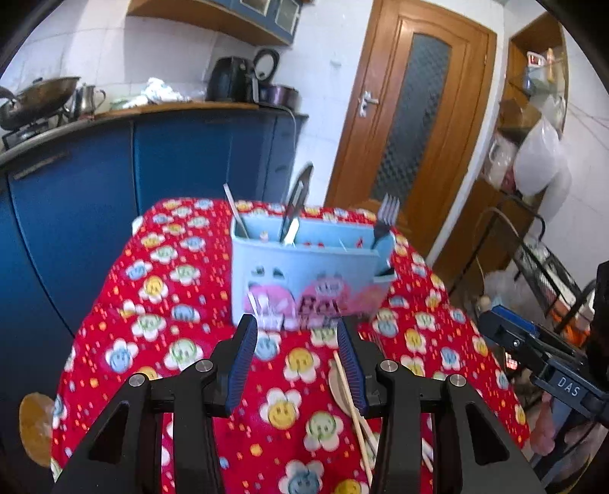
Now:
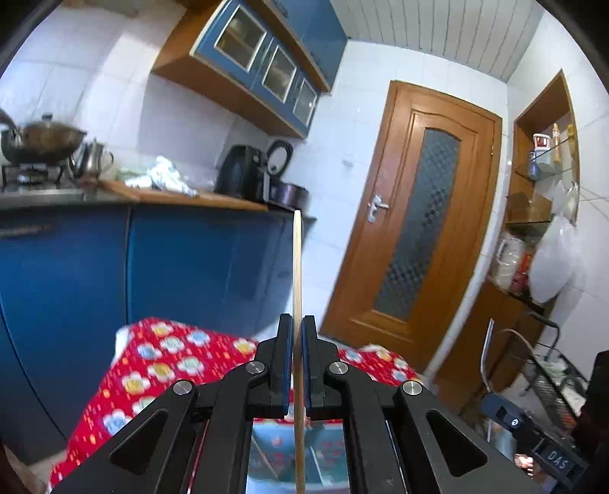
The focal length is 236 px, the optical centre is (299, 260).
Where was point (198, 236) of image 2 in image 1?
[196, 136]
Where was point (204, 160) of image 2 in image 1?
[192, 77]
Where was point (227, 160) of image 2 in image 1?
[214, 72]
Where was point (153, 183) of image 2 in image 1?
[149, 100]
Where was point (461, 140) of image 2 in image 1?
[451, 46]
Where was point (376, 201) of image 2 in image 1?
[366, 97]
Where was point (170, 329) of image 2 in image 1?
[180, 203]
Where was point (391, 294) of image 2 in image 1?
[386, 184]
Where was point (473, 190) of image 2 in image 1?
[465, 93]
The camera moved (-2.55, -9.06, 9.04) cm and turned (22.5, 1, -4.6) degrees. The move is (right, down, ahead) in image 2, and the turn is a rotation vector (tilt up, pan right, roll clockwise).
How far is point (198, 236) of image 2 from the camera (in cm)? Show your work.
In image 1: (196, 136)
Lens distortion: too large to triangulate
Estimated depth ≈ 70.2 cm
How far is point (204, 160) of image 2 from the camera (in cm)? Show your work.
In image 1: (192, 77)
Lens distortion: too large to triangulate
Estimated depth ≈ 116.5 cm
